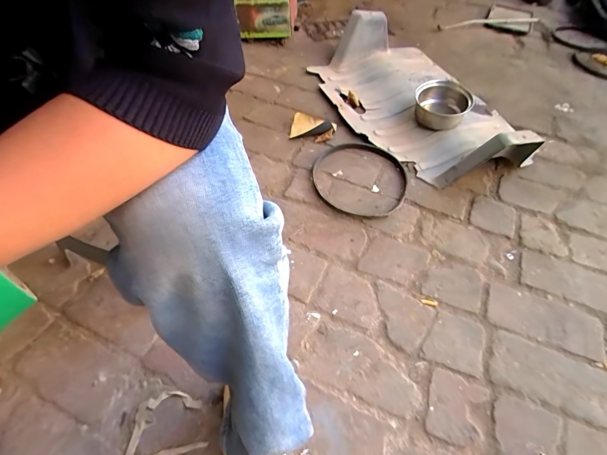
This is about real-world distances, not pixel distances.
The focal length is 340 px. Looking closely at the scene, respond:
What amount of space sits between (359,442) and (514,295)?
0.448 meters

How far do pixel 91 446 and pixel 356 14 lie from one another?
1.398m

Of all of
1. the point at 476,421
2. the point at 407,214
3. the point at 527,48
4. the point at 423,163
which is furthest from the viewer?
the point at 527,48

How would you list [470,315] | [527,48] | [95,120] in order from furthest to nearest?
[527,48]
[470,315]
[95,120]

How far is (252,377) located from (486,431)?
49.8cm

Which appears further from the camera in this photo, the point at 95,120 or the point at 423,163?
the point at 423,163

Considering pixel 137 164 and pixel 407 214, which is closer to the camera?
pixel 137 164

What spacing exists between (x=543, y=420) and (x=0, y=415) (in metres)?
0.931

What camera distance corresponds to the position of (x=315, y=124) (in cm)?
105.7

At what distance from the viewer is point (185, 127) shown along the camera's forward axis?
0.689 ft

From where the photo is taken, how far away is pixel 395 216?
33.88 inches

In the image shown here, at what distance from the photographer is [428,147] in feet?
3.319

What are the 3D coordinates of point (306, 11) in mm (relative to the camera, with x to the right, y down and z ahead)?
(14, -999, 1576)

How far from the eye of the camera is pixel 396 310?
717 millimetres

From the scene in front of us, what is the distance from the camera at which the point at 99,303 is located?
69.3 cm

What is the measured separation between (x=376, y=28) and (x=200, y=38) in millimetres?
1258

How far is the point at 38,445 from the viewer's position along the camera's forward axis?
55.6cm

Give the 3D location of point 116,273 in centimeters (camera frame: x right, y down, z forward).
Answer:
(-16.0, 4.0, 29.3)

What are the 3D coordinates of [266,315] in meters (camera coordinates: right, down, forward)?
(-0.032, 0.074, 0.288)

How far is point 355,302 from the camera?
722mm

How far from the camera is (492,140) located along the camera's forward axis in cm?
80.6

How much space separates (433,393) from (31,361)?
0.741 m

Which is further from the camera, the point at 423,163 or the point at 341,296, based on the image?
the point at 423,163
